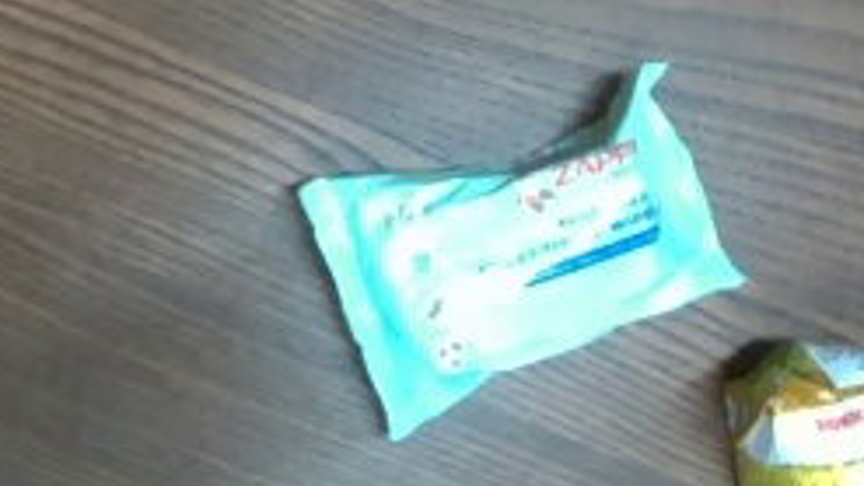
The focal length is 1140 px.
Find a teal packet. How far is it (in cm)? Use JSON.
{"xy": [494, 263], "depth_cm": 35.0}
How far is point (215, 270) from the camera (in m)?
0.37
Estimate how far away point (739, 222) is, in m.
0.39
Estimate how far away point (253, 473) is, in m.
0.37
